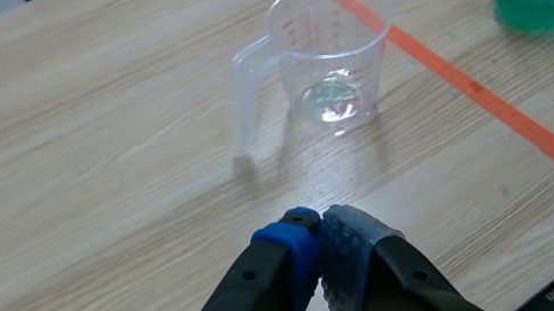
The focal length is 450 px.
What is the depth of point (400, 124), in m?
0.376
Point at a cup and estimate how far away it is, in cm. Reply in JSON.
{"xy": [326, 28], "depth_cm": 37.7}
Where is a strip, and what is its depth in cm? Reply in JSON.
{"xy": [553, 146], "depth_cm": 34.8}
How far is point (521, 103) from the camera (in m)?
0.375
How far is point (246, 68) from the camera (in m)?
0.324
